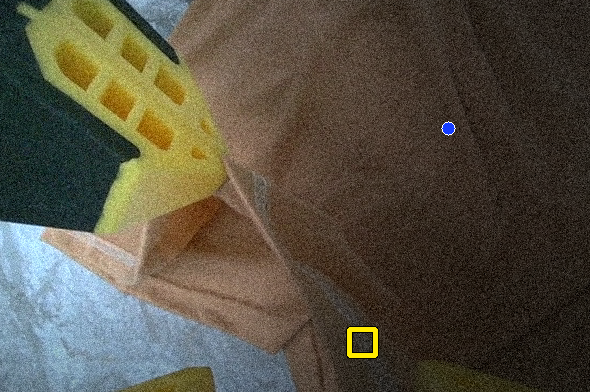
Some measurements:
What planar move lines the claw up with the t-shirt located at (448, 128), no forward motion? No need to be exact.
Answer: right by 7 cm / up by 2 cm
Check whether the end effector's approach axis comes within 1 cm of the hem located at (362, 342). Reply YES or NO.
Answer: NO
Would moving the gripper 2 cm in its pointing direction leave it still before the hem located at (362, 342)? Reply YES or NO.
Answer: YES
